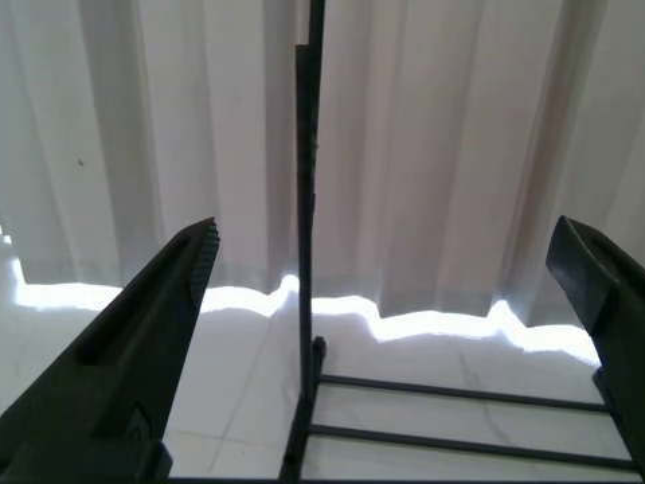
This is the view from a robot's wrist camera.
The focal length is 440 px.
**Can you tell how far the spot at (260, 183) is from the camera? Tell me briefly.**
115.7 cm, roughly.

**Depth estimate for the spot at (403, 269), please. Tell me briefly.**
Around 120.5 cm.

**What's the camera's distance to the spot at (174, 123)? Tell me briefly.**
Maybe 111.3 cm.

